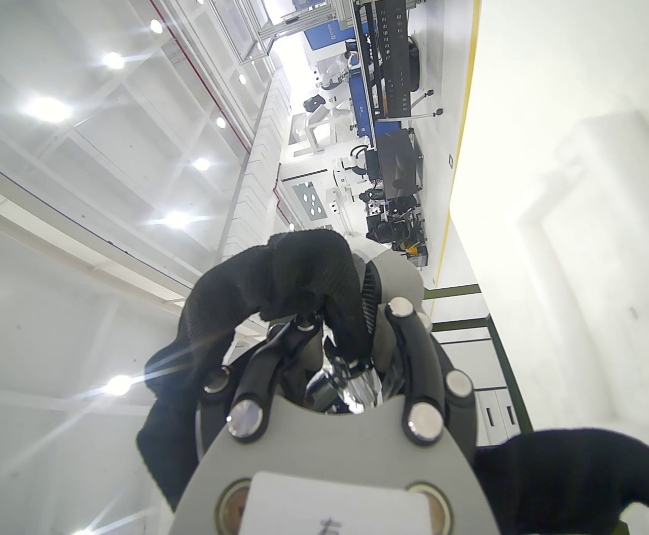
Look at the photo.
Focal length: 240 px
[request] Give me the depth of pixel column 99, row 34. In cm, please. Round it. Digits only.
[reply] 259
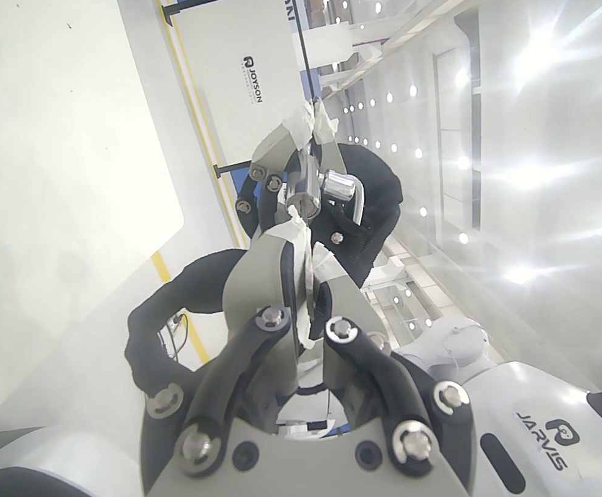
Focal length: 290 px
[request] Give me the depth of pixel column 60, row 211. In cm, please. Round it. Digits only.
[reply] 35
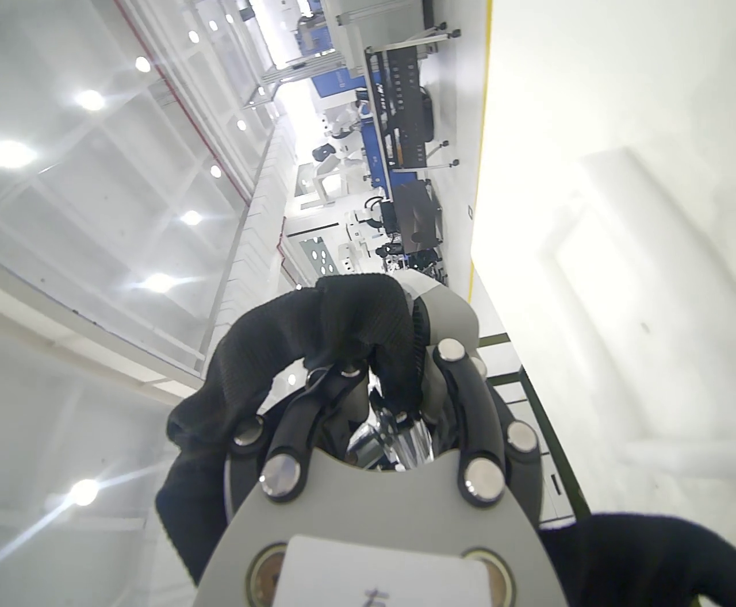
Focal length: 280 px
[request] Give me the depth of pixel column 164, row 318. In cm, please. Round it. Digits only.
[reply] 321
